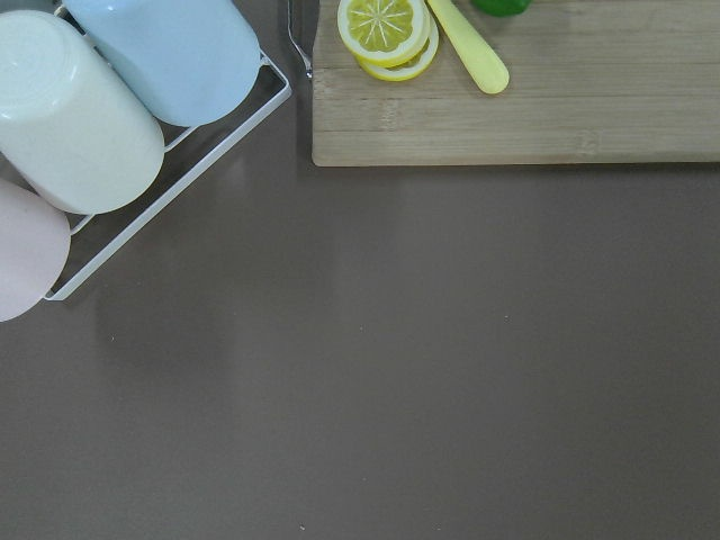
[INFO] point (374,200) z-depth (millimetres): 380
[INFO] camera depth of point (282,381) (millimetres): 375
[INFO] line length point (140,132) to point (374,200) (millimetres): 160
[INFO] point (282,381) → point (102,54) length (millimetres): 232
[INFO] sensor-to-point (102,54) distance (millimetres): 273
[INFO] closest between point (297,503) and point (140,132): point (140,132)
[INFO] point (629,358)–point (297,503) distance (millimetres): 251
